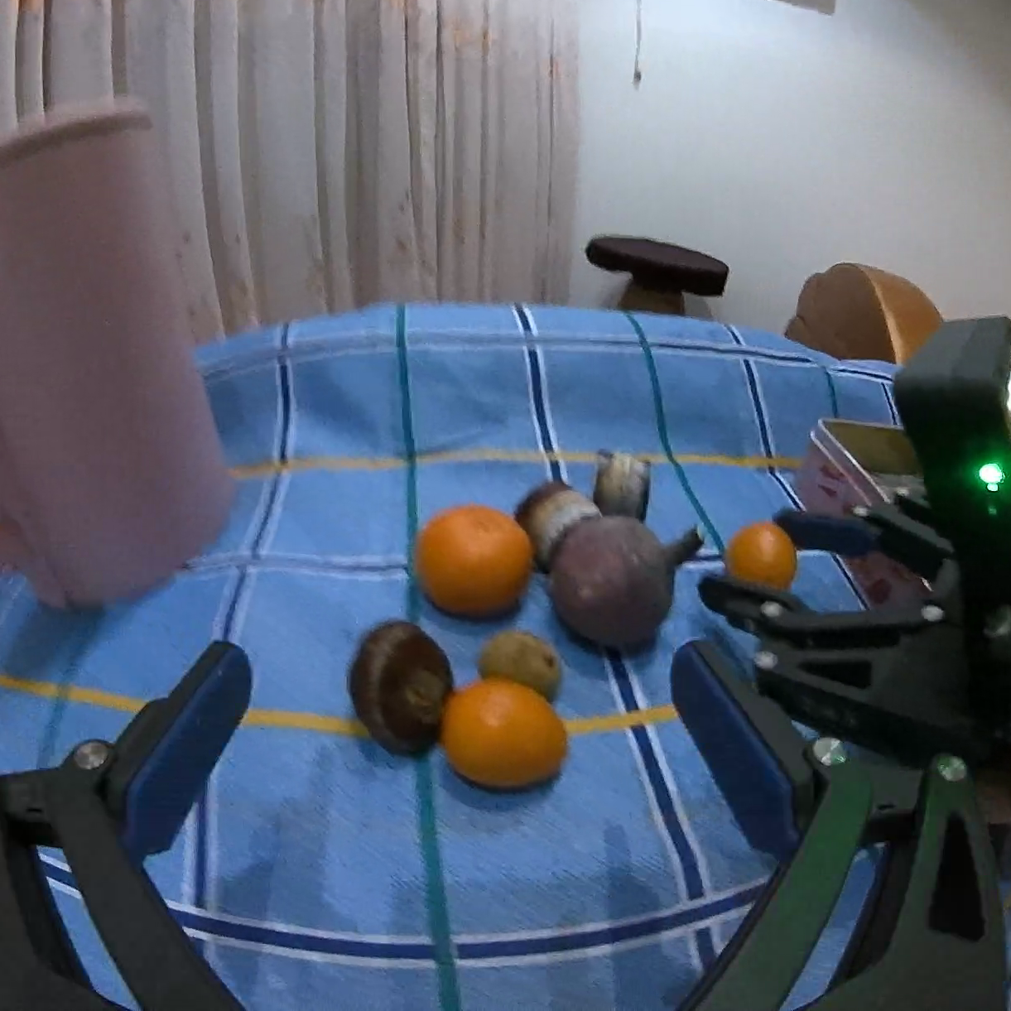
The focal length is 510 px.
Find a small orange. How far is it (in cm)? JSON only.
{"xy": [471, 556], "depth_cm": 18.8}
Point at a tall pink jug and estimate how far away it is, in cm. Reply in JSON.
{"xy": [57, 354], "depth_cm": 14.0}
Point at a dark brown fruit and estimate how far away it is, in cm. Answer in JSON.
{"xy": [401, 680], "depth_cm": 15.3}
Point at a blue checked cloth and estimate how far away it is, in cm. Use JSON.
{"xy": [333, 870], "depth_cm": 12.1}
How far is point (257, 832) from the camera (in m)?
0.128
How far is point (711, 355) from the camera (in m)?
0.305
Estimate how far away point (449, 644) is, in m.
0.191
